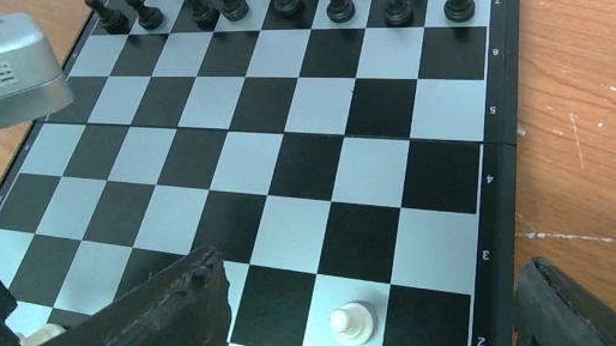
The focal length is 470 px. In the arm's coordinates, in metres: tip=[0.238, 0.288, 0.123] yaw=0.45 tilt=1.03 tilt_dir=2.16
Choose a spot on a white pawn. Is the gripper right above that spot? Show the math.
White pawn: at (351, 322)
Spot straight below the gripper: (437, 324)
Error right in the image ≈ -0.031 m
Error up in the image ≈ 0.000 m
Image right, in the arm's axes = (cos(yaw), sin(yaw)) = (cos(0.45), sin(0.45)) = (0.900, 0.435)
Image up, in the arm's axes = (-sin(yaw), cos(yaw)) = (-0.435, 0.900)
Move = error right * image right + error up * image up = -0.031 * (0.900, 0.435) + 0.000 * (-0.435, 0.900) = (-0.028, -0.013) m
New position = tip + move = (0.238, 0.288) + (-0.028, -0.013) = (0.210, 0.275) m
Distance to move = sqrt((-0.028)^2 + (-0.013)^2) = 0.031 m
Lined up (within 0.02 m)? 0.031 >= 0.02, so no
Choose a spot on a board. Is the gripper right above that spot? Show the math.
Board: at (338, 155)
Spot straight below the gripper: (437, 324)
Error right in the image ≈ -0.040 m
Error up in the image ≈ 0.074 m
Image right, in the arm's axes = (cos(yaw), sin(yaw)) = (cos(0.45), sin(0.45)) = (0.900, 0.435)
Image up, in the arm's axes = (-sin(yaw), cos(yaw)) = (-0.435, 0.900)
Move = error right * image right + error up * image up = -0.040 * (0.900, 0.435) + 0.074 * (-0.435, 0.900) = (-0.068, 0.049) m
New position = tip + move = (0.238, 0.288) + (-0.068, 0.049) = (0.170, 0.337) m
Distance to move = sqrt((-0.068)^2 + 0.049^2) = 0.084 m
Lined up (within 0.02 m)? 0.084 >= 0.02, so no
